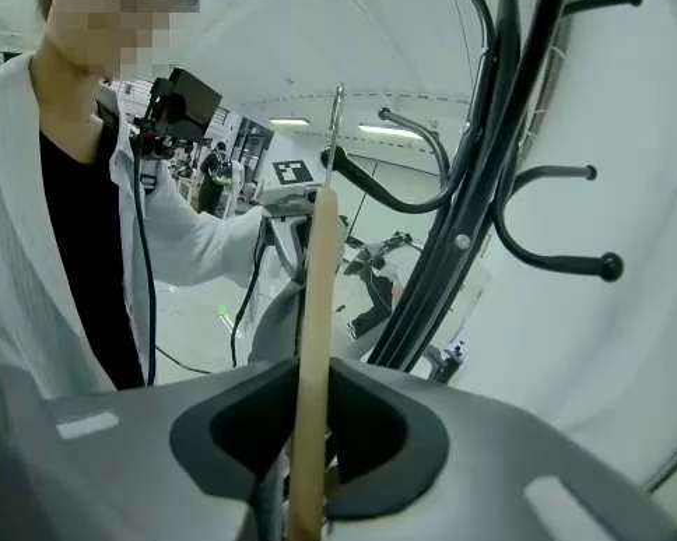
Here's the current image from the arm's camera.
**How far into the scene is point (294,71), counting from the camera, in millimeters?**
2210mm.

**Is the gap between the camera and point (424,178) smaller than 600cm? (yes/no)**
Yes.

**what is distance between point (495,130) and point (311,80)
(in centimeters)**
349.9cm.

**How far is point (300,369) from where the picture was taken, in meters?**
0.097m.

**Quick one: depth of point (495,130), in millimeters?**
131mm.

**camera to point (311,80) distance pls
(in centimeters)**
237.5cm.

